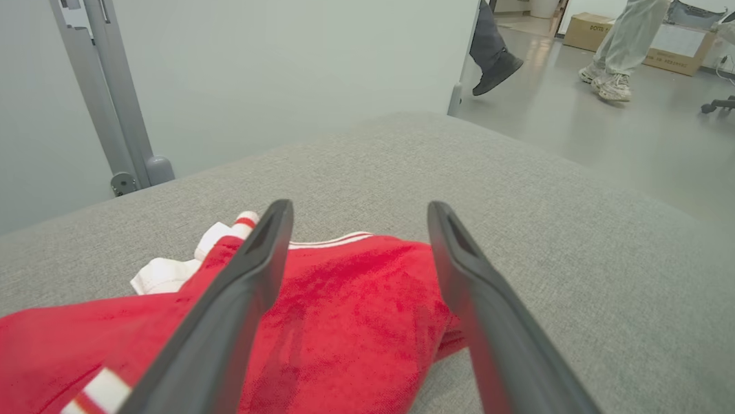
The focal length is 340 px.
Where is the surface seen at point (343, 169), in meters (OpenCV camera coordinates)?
(-0.026, -0.043, 0.379)

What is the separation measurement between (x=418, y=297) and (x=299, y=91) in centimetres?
67.3

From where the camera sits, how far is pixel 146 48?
1.608 ft

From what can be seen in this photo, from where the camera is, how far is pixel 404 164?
0.404m

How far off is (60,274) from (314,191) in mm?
209

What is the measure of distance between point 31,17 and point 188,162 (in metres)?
0.308

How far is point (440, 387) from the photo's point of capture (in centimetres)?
19.4

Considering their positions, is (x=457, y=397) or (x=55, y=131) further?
(x=55, y=131)

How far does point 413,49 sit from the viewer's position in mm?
889

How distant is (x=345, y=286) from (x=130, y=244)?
207 millimetres

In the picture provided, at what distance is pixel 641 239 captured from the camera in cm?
33.9

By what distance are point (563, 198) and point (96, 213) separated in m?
0.474

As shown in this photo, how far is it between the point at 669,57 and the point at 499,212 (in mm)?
3926

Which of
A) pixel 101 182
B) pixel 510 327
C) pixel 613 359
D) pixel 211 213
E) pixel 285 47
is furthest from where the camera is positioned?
pixel 285 47

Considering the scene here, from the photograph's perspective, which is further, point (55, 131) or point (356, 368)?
point (55, 131)

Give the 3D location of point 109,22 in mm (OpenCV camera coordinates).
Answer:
(-369, -265, 441)

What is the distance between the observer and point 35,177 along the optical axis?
458mm

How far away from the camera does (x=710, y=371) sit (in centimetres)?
23.6

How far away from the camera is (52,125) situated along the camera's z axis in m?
0.445

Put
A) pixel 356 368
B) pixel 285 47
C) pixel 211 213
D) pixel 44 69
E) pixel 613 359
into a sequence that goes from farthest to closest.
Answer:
pixel 285 47 > pixel 44 69 > pixel 211 213 > pixel 613 359 > pixel 356 368

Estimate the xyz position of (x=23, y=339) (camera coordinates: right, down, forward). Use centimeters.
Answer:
(-15.5, 6.1, 14.0)

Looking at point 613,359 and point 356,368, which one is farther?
point 613,359

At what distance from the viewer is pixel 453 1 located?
35.17 inches
